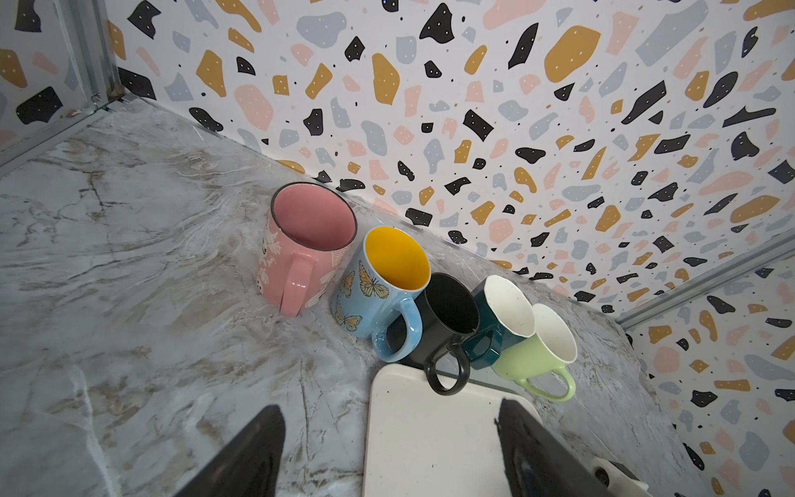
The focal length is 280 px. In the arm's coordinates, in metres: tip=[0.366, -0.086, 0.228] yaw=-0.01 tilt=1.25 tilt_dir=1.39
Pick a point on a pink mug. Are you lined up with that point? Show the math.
Pink mug: at (310, 228)
Spot straight below the gripper: (273, 493)
Gap right in the image ≈ -0.031 m (as if seen from straight overhead; perspective puts the point's pixel right of the landing spot)
Gap up in the image ≈ 0.223 m
Image right, in the arm's axes = (cos(yaw), sin(yaw)) = (cos(-0.01), sin(-0.01)) = (1.000, -0.010)
Image up, in the arm's axes = (-sin(yaw), cos(yaw)) = (0.010, 1.000)
Move = gap right × image right + gap up × image up = -0.031 × (1.000, -0.010) + 0.223 × (0.010, 1.000) = (-0.029, 0.223) m
Target = tip + move = (0.366, -0.086) + (-0.029, 0.223) = (0.337, 0.137) m
Distance to move = √((-0.029)² + 0.223²) = 0.225 m
Lined up (within 0.02 m)? 0.225 ≥ 0.02, so no
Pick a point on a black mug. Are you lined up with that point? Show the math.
Black mug: at (445, 302)
Spot straight below the gripper: (273, 493)
Gap right in the image ≈ 0.160 m
Gap up in the image ≈ 0.189 m
Image right, in the arm's axes = (cos(yaw), sin(yaw)) = (cos(-0.01), sin(-0.01)) = (1.000, -0.010)
Image up, in the arm's axes = (-sin(yaw), cos(yaw)) = (0.010, 1.000)
Move = gap right × image right + gap up × image up = 0.160 × (1.000, -0.010) + 0.189 × (0.010, 1.000) = (0.162, 0.187) m
Target = tip + move = (0.366, -0.086) + (0.162, 0.187) = (0.528, 0.101) m
Distance to move = √(0.162² + 0.187²) = 0.247 m
Lined up (within 0.02 m)? 0.247 ≥ 0.02, so no
